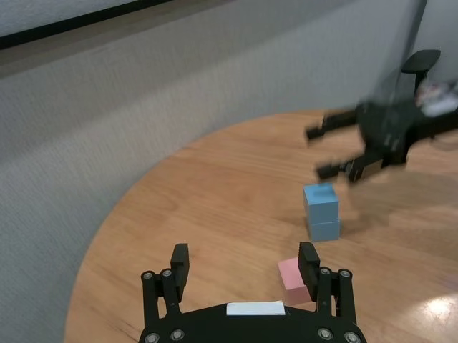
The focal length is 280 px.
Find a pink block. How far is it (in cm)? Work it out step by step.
Location: (296, 292)
Opposite edges: (287, 259), (299, 303)
Span in the image = √((299 - 287)² + (303 - 259)²) = 46 px
Physical span ≈ 4.1 cm
Depth = focal length · physical span / span in the image = 280 · 4.1 / 46 = 25.0 cm
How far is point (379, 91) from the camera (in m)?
1.125
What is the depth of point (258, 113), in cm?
65.3
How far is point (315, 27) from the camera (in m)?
0.687
